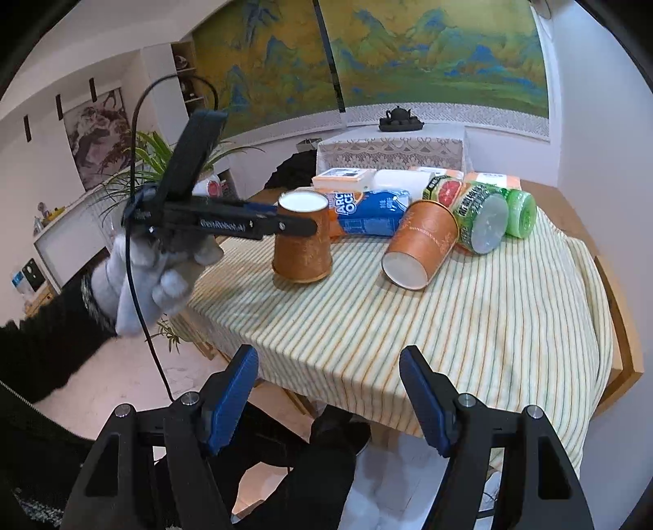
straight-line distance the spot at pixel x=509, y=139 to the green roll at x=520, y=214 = 1.530 metres
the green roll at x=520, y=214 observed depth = 0.249 metres
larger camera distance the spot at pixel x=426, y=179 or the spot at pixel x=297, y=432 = The spot at pixel x=297, y=432
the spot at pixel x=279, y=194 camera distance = 1.564 metres
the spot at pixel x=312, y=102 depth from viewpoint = 1.592 metres
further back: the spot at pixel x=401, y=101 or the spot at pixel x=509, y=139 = The spot at pixel x=401, y=101
